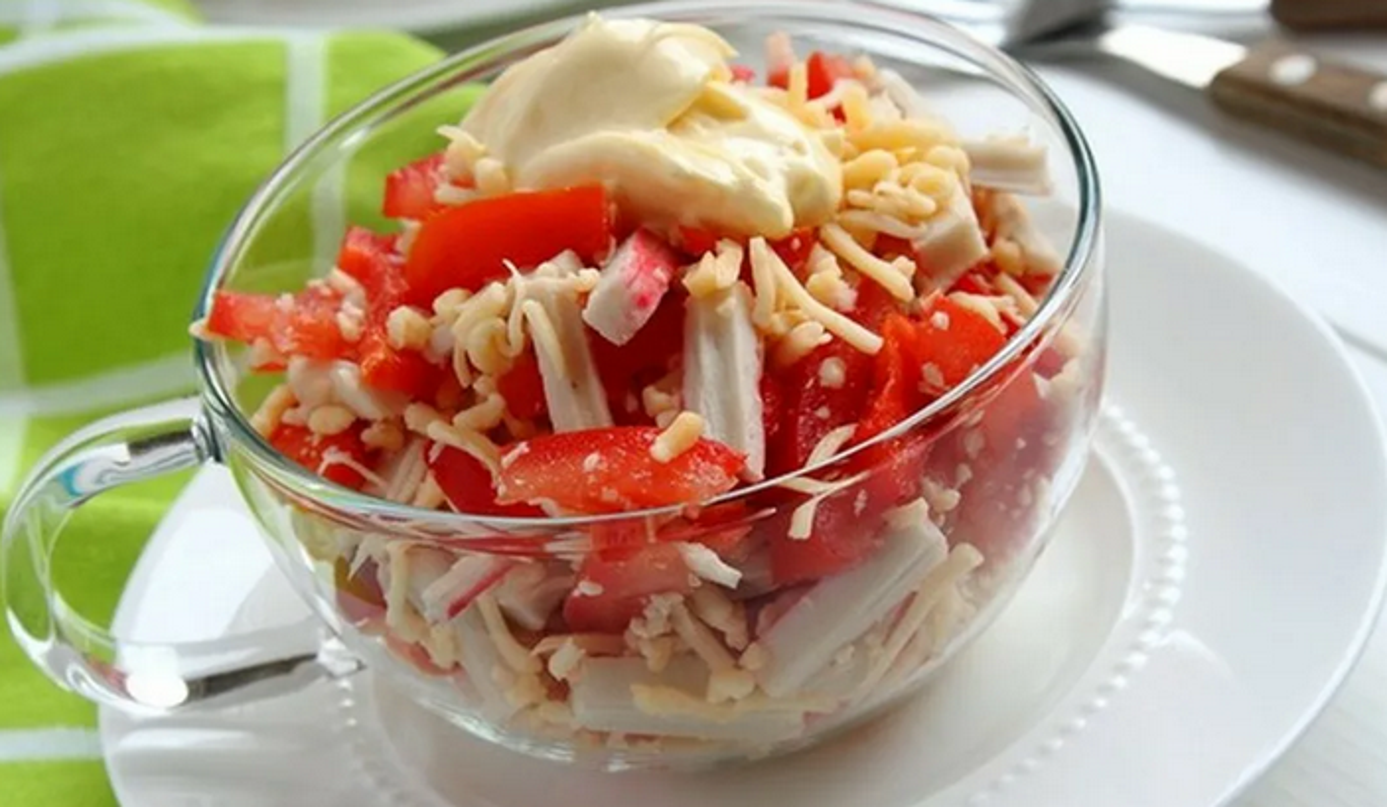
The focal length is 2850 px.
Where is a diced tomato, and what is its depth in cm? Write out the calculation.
Position in the image: (614, 470)
Edges: (502, 472), (740, 468)
Apparent size = √((740 − 502)² + (472 − 468)²) = 238 px
Physical size ≈ 2.5 cm
Depth = focal length × physical size / apparent size = 2850 × 2.5 / 238 = 29.9 cm
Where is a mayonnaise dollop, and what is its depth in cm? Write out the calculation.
Position in the image: (659, 133)
Edges: (494, 85), (841, 184)
Apparent size = √((841 − 494)² + (184 − 85)²) = 361 px
Physical size ≈ 4.2 cm
Depth = focal length × physical size / apparent size = 2850 × 4.2 / 361 = 33.2 cm
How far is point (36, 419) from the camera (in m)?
0.442
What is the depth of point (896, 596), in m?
0.309
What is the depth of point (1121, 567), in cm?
34.9
